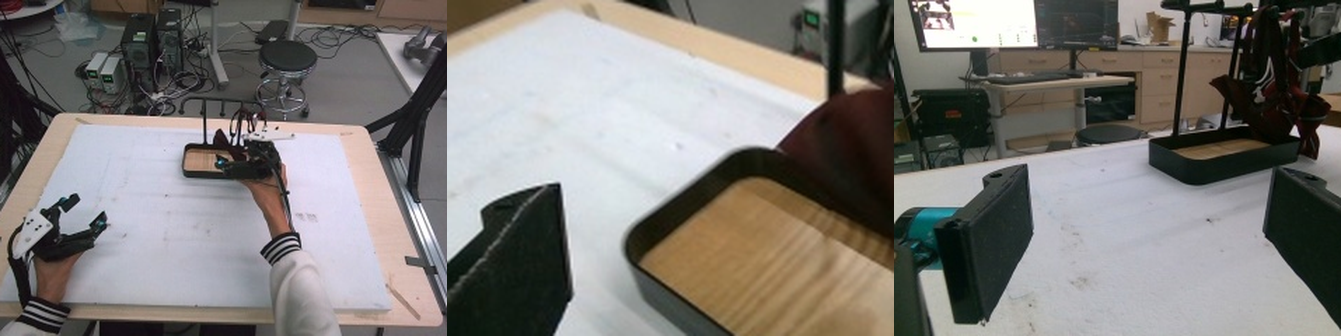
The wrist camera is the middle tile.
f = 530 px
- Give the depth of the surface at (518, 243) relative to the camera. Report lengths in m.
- About 0.083 m from the camera.
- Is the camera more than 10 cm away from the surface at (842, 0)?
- Yes.
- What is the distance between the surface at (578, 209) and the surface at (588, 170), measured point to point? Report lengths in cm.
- It comes to 3.5 cm.
